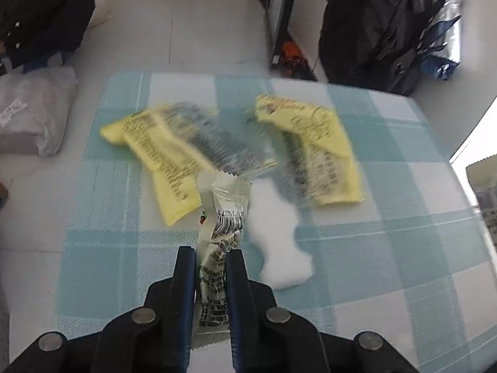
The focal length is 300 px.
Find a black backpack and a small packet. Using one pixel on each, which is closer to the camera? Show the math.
Black backpack: at (41, 8), depth ≈ 71.9 cm
Small packet: at (223, 191), depth ≈ 12.5 cm
Depths: 12.5 < 71.9
Answer: small packet
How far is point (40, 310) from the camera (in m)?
0.553
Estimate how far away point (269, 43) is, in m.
1.266
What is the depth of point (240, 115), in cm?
31.4
